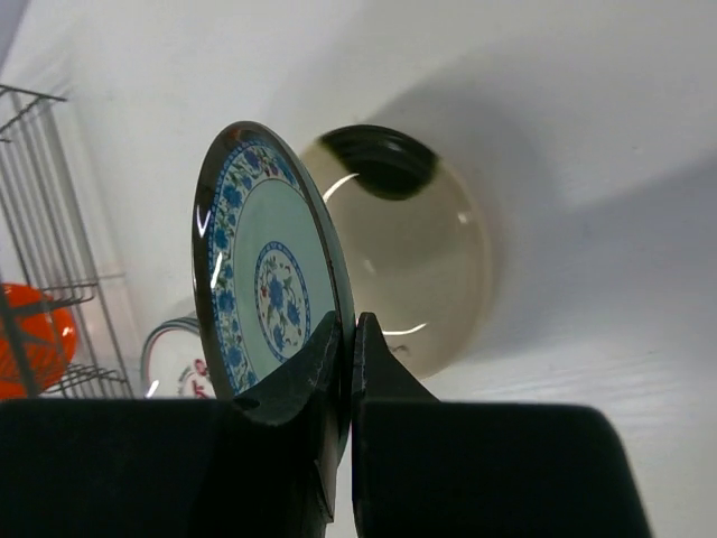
camera range to the spot at pixel (682, 163) - 173 mm
z offset the spot at pixel (45, 57) from the spot at pixel (295, 200) - 267 mm
depth at the spot at pixel (301, 42) - 263 mm
sensor-to-spot at pixel (219, 233) distance - 214 mm
farther from lens, the spot at pixel (58, 108) or the spot at pixel (422, 317) - the spot at pixel (58, 108)
